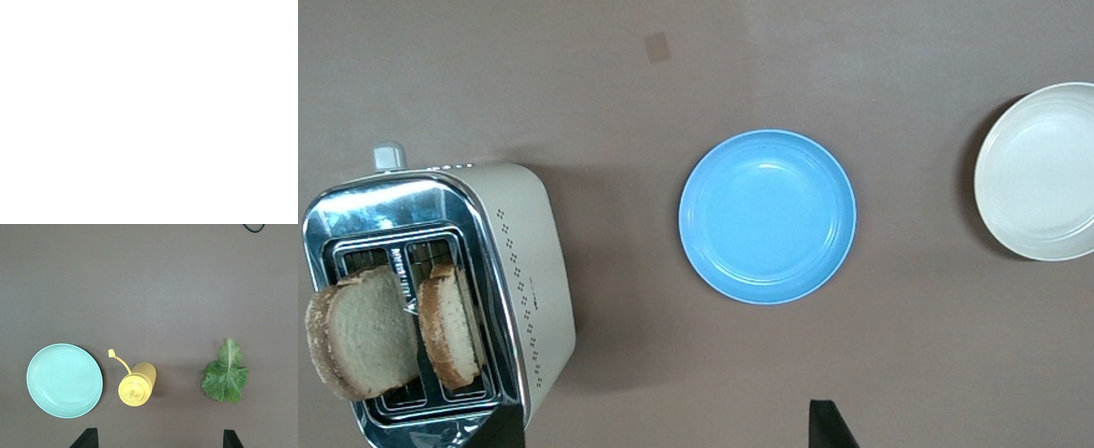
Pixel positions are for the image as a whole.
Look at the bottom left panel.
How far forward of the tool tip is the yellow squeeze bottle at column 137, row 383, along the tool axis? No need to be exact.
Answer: 232 millimeters
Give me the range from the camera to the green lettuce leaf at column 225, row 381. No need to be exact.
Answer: 556 millimeters
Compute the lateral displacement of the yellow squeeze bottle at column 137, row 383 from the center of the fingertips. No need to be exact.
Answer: 61 millimeters left
